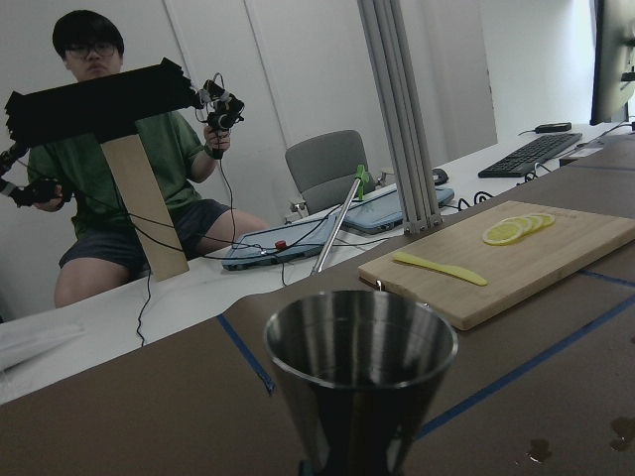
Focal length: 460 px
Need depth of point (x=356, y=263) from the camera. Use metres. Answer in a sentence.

Relative to the camera, point (x=356, y=263) sits at a depth of 0.778 m.

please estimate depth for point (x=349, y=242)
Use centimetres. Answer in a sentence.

The camera is separated from point (x=349, y=242) by 118.2 cm.

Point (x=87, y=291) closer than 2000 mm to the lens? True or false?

True

